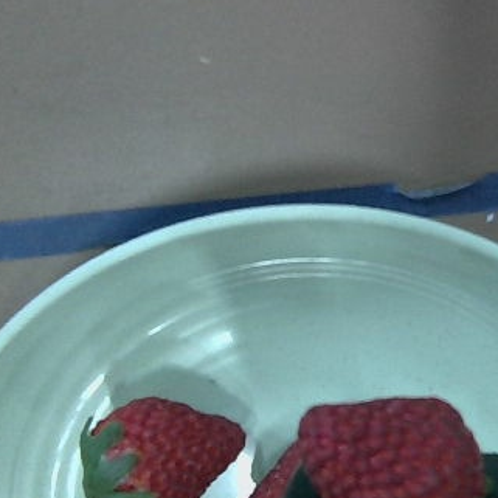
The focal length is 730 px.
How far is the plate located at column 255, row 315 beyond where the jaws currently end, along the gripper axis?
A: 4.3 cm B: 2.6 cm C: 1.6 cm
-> B
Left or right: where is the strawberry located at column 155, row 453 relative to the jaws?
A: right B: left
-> B
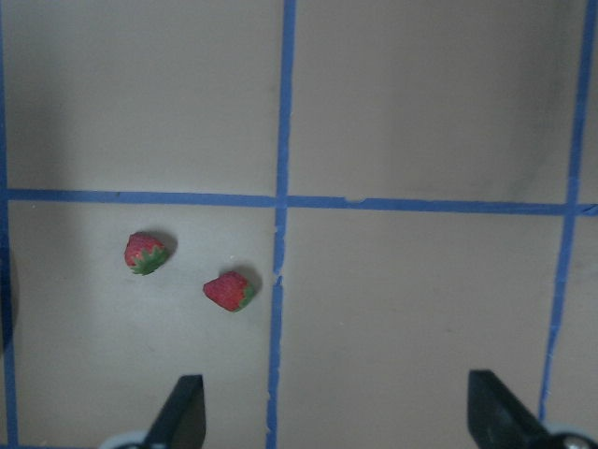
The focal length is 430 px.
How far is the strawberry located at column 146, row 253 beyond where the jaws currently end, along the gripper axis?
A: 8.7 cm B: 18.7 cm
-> B
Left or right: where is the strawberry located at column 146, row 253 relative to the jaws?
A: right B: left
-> B
